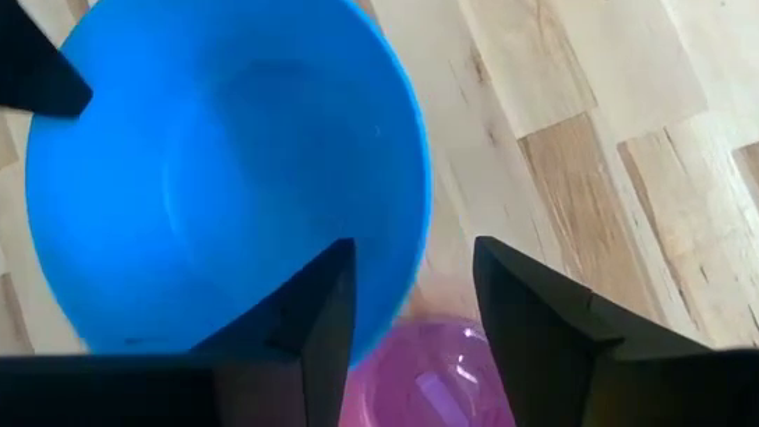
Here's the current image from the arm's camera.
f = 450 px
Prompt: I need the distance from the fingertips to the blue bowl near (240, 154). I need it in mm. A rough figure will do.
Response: 78 mm

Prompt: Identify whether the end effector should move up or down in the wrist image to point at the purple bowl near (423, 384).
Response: down

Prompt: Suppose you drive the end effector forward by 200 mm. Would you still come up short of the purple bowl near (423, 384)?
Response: nope

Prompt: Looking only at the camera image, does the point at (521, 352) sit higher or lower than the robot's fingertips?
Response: lower

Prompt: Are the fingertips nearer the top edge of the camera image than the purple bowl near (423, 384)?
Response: yep

